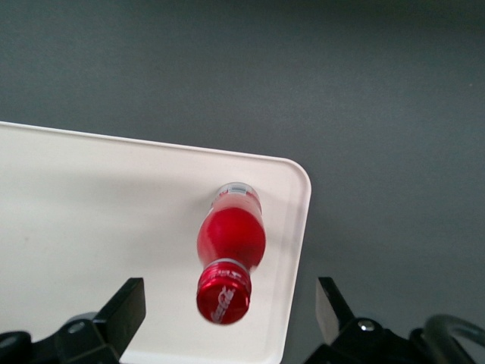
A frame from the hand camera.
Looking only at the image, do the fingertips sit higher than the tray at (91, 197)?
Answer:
No.
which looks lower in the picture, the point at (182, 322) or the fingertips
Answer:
The point at (182, 322) is lower in the picture.
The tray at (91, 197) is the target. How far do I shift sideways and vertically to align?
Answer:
16.3 centimeters to the left and 1.5 centimeters up.
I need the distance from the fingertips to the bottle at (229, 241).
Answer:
It's 2.9 centimeters.
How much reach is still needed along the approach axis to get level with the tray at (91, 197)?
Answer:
About 16.9 centimeters, forward only.
